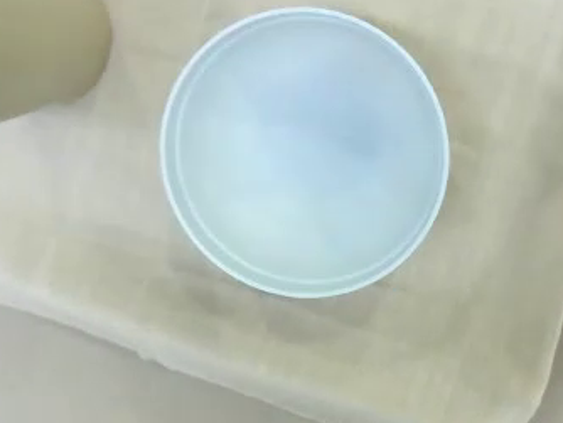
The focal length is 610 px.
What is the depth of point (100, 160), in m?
0.299
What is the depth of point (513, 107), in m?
0.253
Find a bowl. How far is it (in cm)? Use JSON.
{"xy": [304, 149], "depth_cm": 27.0}
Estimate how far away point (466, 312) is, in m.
0.288
